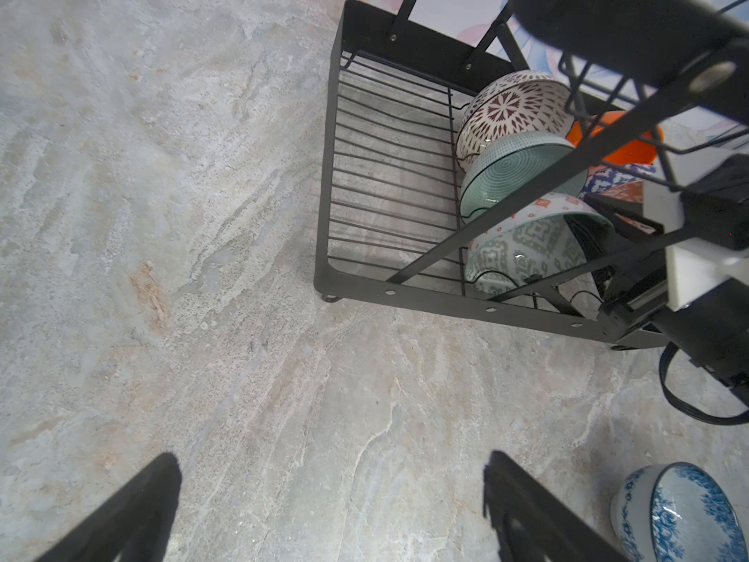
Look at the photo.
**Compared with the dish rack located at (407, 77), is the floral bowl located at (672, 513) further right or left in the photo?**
Right.

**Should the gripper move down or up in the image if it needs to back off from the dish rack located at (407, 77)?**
Down.

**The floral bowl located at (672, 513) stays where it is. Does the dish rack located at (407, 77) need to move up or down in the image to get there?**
Down.

